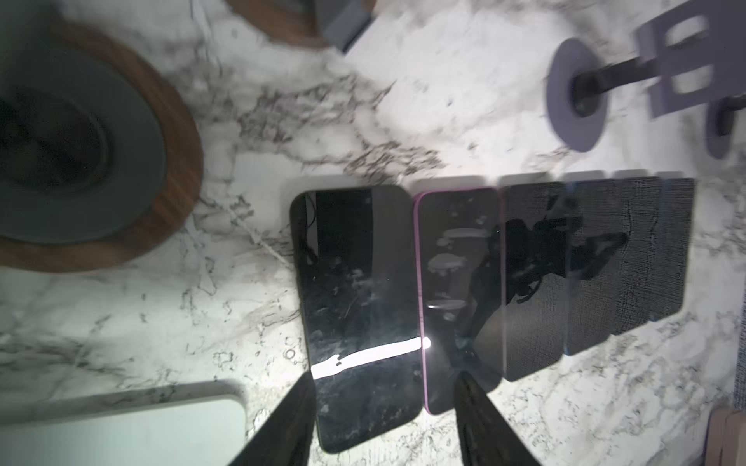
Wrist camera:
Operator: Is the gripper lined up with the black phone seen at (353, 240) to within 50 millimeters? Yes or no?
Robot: Yes
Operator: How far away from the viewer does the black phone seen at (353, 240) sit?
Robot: About 149 millimeters from the camera.
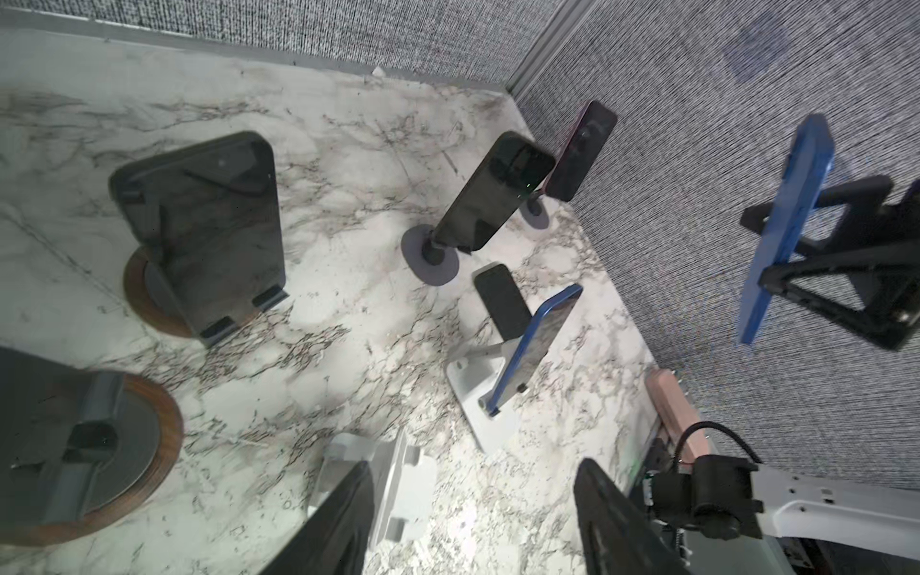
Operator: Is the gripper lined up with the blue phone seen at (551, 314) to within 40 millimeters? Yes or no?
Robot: No
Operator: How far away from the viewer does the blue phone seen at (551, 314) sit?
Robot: About 270 millimeters from the camera.
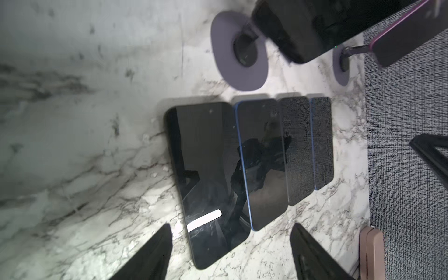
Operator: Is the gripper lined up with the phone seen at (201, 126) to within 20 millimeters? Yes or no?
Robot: No
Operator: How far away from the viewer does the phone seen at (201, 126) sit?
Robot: About 145 millimeters from the camera.
